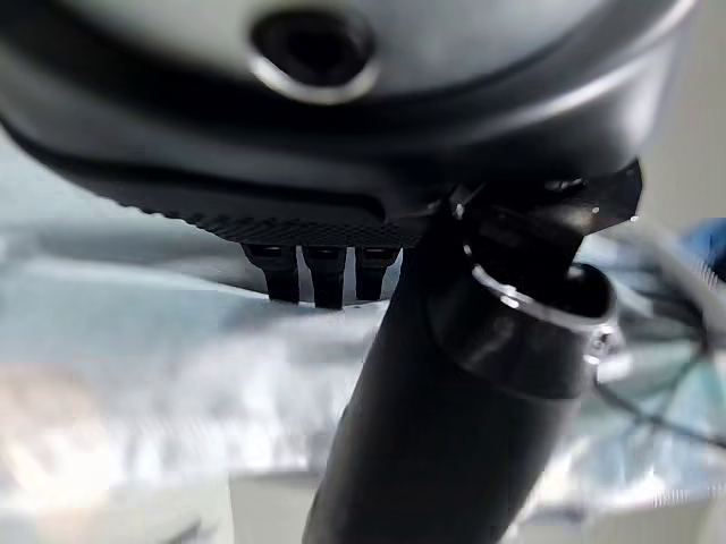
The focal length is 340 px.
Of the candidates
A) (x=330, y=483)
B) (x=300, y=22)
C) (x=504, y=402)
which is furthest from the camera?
(x=330, y=483)

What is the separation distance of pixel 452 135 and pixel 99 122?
0.05 m

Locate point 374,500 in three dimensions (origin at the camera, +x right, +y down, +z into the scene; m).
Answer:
(-0.001, 0.054, 0.086)

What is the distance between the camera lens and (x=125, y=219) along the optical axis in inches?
7.74

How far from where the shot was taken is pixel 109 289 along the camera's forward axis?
196 mm

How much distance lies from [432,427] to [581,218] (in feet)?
0.17

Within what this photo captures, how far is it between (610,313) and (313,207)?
0.06 m

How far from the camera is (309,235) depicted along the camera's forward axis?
80 millimetres

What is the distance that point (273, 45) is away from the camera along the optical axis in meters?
0.04

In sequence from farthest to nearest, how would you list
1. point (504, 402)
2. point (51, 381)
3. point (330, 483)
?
point (51, 381) → point (330, 483) → point (504, 402)

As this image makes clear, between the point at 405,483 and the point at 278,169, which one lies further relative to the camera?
the point at 405,483

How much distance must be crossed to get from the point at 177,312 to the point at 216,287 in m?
0.03

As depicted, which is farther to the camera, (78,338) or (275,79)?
(78,338)

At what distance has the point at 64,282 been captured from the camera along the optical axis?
0.20 m

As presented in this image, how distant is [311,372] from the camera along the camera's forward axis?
0.598 ft

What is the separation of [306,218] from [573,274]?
0.178 ft

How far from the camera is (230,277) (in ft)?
0.65

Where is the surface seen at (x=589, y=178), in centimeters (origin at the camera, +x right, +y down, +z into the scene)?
(3.8, -1.9, 6.2)

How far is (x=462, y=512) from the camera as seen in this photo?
0.08 m

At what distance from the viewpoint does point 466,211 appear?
66 mm

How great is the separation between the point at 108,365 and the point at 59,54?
19.5cm

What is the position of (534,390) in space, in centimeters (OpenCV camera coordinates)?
(2.8, 1.9, 6.2)

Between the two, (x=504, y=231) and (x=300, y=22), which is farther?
(x=504, y=231)
